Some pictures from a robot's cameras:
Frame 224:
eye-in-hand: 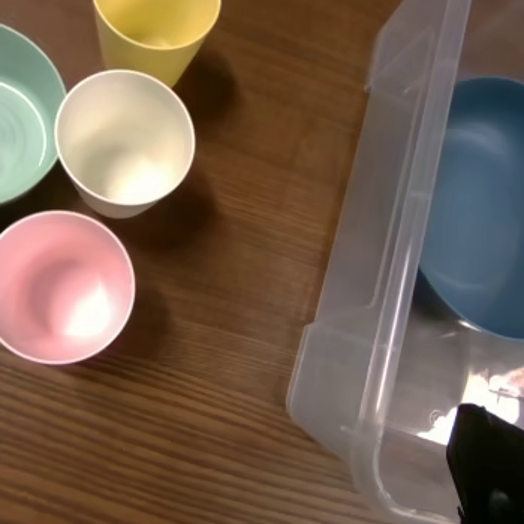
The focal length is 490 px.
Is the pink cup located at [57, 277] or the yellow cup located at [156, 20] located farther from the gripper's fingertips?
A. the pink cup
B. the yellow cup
B

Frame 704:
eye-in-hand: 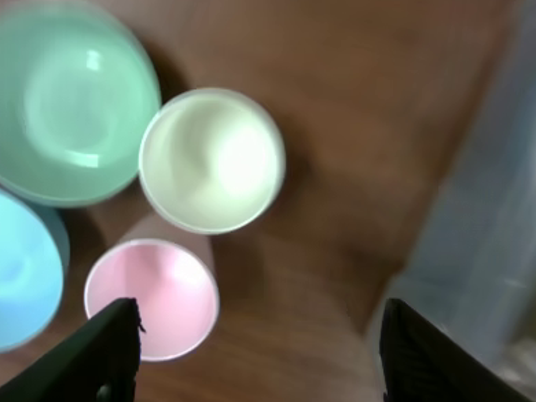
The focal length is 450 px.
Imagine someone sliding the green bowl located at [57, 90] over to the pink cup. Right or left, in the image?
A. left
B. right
B

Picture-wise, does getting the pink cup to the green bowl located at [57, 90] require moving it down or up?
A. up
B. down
A

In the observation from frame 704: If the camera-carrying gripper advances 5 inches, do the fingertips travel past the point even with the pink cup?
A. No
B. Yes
A

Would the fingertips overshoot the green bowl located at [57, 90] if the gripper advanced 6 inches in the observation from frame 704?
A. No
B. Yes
A

